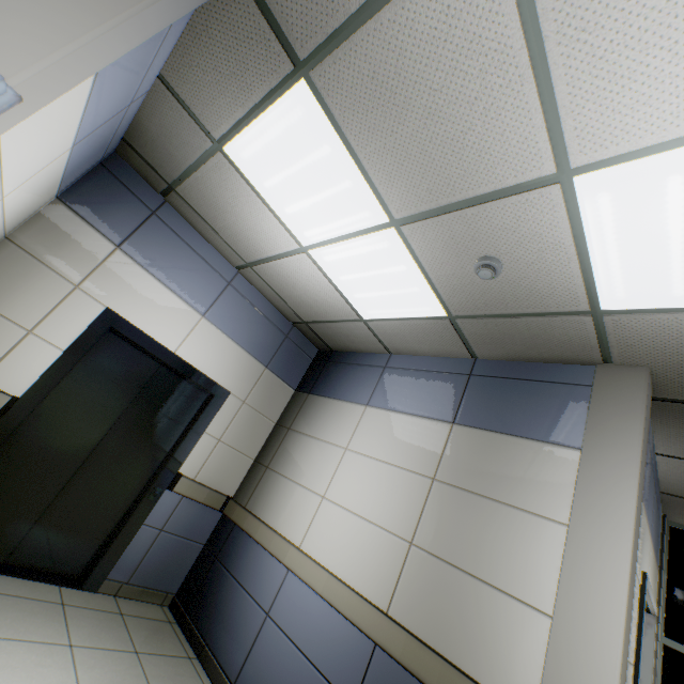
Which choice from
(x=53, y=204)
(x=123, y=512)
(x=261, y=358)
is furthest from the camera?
(x=261, y=358)

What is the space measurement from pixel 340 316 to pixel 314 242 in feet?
3.51

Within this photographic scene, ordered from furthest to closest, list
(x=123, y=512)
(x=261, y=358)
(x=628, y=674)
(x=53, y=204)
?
1. (x=261, y=358)
2. (x=123, y=512)
3. (x=53, y=204)
4. (x=628, y=674)

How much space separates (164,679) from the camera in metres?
2.52

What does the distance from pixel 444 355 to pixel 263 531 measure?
98.4 inches

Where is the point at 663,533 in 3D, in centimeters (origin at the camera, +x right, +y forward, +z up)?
(378, 402, -226)

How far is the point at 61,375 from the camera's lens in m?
2.89

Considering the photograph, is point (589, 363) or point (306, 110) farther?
point (589, 363)

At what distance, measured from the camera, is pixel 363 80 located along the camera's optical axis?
1.68 meters

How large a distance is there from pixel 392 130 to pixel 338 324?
2.34m

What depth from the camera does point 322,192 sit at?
2.40 m

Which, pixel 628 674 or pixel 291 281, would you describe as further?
pixel 291 281

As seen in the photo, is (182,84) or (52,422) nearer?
(182,84)

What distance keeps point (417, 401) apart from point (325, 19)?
111 inches

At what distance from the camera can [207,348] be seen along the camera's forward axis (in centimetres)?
378

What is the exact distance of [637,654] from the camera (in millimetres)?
2223

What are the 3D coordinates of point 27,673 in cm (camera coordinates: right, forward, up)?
(-182, 198, -192)

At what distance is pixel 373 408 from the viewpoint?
3.59 m

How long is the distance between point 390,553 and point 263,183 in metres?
2.97

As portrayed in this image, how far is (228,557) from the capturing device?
11.5 feet

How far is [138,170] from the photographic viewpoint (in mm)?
3229

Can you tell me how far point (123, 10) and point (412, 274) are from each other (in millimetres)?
2069

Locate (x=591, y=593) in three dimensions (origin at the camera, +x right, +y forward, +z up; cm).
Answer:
(134, 184, -135)
